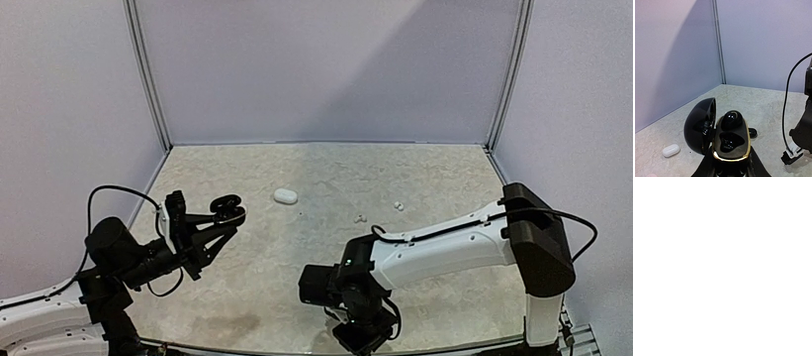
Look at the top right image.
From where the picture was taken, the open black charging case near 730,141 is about 2.8 inches away.
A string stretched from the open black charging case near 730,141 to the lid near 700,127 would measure 0.8 inches.
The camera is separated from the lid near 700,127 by 3.0 inches.
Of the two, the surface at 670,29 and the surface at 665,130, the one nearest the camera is the surface at 665,130.
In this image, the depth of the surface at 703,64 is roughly 34.3 inches.
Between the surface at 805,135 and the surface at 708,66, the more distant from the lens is the surface at 708,66.
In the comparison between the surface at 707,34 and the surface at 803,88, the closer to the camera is the surface at 803,88.
